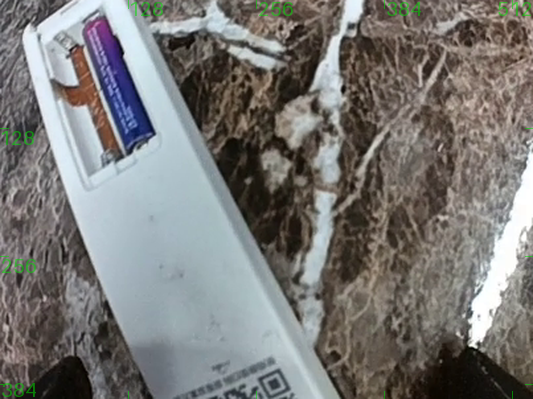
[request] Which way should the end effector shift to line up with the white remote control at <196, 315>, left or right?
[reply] Left.
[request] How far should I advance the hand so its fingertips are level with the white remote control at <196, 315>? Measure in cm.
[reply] 0.6 cm.
